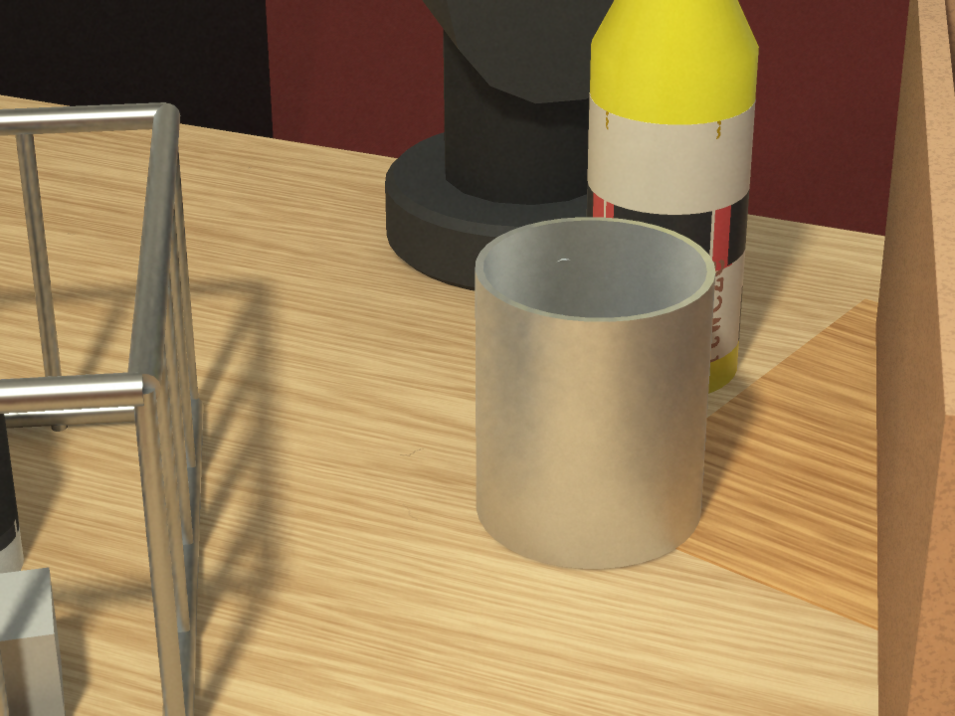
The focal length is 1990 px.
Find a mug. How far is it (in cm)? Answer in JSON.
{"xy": [592, 390], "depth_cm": 68.5}
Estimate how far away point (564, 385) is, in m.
0.685
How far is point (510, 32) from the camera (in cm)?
86.0
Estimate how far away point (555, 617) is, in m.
0.696
